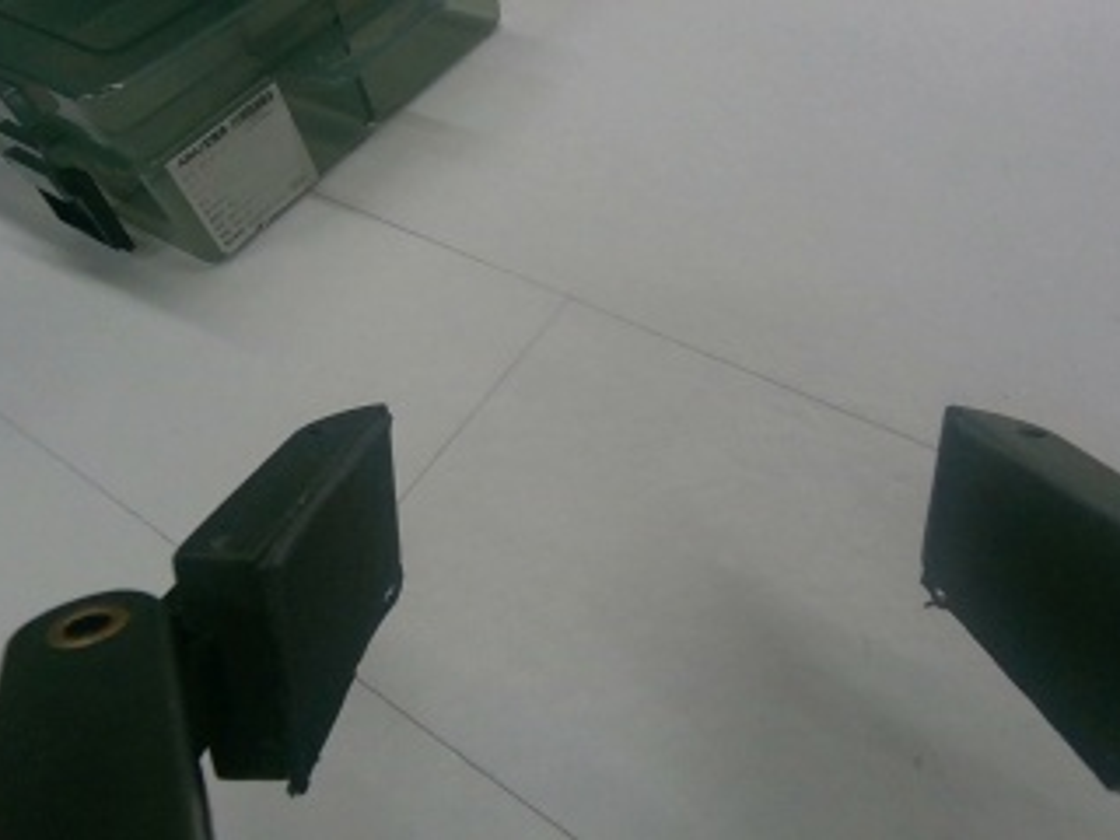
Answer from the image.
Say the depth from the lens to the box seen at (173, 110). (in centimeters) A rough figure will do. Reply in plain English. Relative to the camera, the box seen at (173, 110) sits at a depth of 17 centimeters.
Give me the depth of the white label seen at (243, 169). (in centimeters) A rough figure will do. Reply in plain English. In camera coordinates, the white label seen at (243, 169) has a depth of 19 centimeters.
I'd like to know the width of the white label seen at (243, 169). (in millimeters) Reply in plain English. The estimated width of the white label seen at (243, 169) is 32 millimeters.
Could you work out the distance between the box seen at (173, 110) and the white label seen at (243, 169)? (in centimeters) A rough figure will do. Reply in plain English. The distance separating the box seen at (173, 110) and the white label seen at (243, 169) is roughly 2 centimeters.
